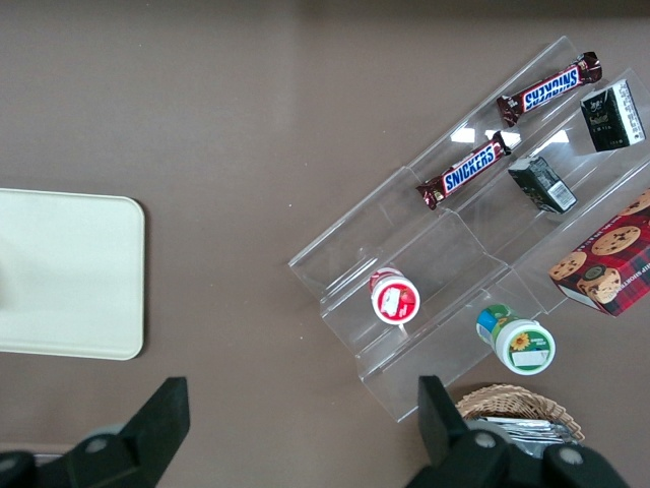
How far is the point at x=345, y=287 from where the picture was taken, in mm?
roughly 601 mm
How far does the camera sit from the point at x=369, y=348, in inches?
roughly 22.7 in
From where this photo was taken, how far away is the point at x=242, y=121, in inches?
roughly 23.3 in
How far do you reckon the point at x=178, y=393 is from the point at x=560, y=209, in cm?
roughly 50.3 cm
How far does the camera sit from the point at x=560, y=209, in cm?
roughly 49.9 cm
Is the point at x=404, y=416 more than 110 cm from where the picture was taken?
no
